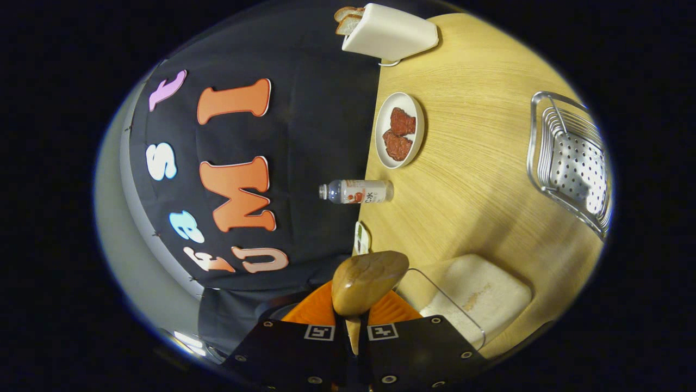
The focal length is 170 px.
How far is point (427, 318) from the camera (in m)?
0.066
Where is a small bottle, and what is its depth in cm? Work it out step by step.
Location: (344, 191)
Edges: (318, 191), (393, 191)
Size in pixels = 393 - 318 = 75 px
Physical size ~ 18.9 cm
Distance = focal length * physical size / size in pixels = 170 * 18.9 / 75 = 42.8 cm
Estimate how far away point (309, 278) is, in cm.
103.3
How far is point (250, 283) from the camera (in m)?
0.921
